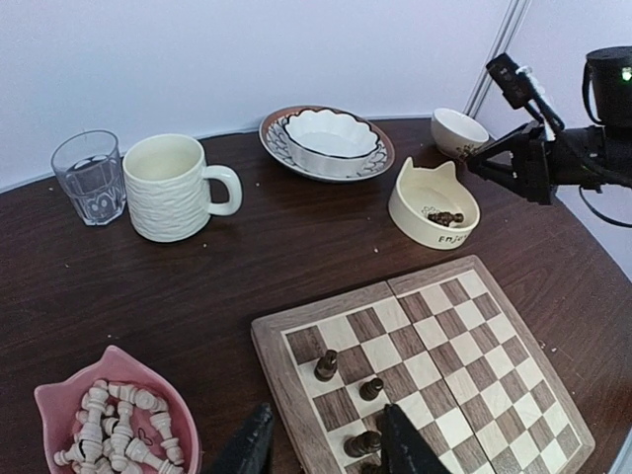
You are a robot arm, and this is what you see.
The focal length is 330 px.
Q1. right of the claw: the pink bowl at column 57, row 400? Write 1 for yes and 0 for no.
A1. 0

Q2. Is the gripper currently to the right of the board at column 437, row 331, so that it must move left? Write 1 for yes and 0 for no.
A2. 0

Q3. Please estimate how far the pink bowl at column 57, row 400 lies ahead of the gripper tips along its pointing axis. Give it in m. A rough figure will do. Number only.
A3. 0.05

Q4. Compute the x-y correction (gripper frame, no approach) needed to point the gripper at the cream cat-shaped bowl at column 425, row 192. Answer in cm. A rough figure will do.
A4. right 14; down 4

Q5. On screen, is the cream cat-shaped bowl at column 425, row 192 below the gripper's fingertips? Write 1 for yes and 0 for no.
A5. 0

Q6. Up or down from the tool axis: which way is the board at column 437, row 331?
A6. down

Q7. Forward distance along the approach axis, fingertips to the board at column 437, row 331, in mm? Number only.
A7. 186

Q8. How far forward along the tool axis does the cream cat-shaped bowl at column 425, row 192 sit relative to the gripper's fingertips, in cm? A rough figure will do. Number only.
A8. 41

